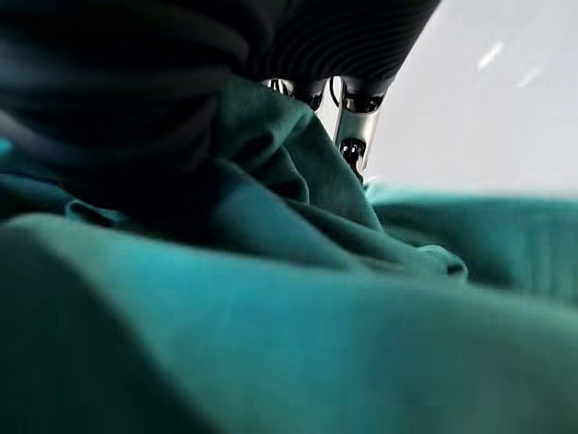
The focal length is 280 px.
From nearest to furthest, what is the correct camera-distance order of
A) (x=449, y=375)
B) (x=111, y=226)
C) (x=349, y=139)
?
(x=449, y=375) < (x=111, y=226) < (x=349, y=139)

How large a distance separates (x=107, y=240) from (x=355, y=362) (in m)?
0.05

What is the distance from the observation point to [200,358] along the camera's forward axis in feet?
0.16

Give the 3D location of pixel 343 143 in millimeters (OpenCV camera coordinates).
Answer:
(36, -46, 149)

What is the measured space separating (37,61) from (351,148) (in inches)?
5.26

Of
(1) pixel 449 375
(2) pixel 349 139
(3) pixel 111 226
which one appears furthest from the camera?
(2) pixel 349 139

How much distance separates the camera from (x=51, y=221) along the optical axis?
0.203 feet

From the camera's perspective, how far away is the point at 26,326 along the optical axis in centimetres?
5.0

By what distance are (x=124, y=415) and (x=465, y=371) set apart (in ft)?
0.19

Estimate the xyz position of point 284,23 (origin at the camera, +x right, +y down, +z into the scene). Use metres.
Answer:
(0.002, -0.052, 0.071)

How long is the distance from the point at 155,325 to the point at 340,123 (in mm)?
127

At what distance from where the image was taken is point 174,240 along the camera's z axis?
73 mm

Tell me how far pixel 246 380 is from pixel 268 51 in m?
0.08

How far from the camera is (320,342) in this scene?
51 millimetres

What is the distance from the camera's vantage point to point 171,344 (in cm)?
4.9

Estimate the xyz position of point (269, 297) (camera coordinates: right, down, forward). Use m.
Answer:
(-0.001, 0.013, 0.053)

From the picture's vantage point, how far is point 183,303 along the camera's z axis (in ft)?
0.16

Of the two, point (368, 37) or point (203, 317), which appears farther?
point (368, 37)

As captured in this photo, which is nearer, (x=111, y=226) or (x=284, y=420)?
(x=284, y=420)

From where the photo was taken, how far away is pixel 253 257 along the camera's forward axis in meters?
0.07

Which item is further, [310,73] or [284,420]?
[310,73]

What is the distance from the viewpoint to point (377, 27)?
0.252 feet
